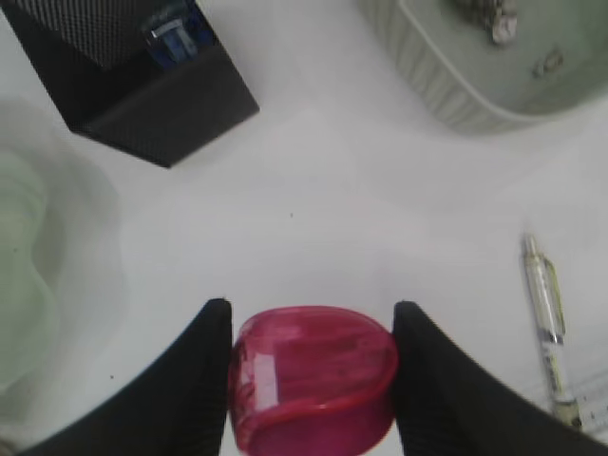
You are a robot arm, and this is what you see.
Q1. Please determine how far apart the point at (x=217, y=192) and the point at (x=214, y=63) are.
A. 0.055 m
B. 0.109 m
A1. B

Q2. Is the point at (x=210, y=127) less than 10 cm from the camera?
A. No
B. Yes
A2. A

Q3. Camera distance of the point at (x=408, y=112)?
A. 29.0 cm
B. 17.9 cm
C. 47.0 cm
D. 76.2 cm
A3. A

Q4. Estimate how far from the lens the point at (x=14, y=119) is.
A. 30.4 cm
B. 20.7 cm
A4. A

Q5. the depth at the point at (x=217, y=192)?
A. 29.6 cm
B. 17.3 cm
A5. A

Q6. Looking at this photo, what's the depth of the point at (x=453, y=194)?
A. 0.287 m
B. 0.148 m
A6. A

